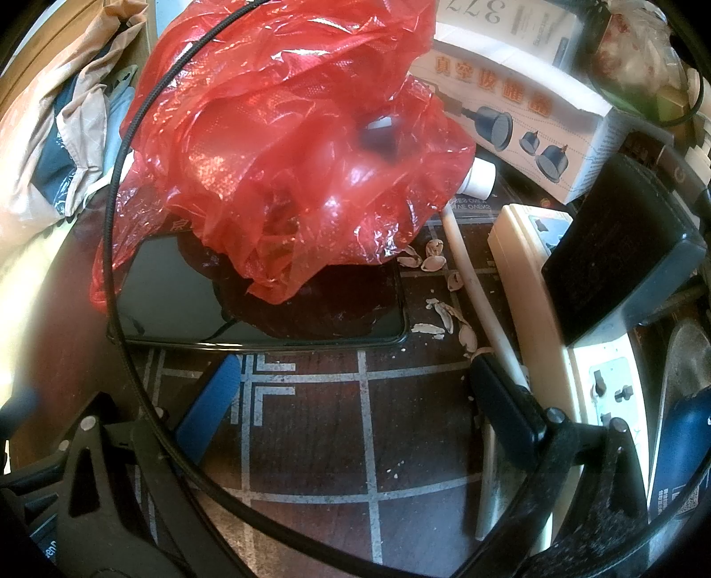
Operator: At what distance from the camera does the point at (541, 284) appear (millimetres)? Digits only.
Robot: 157
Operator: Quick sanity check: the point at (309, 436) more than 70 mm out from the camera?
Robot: yes
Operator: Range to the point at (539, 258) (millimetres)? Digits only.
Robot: 167
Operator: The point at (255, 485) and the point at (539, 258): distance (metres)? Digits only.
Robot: 0.247
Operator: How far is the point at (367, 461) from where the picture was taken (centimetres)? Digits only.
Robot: 14.1
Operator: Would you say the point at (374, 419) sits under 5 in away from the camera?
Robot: no
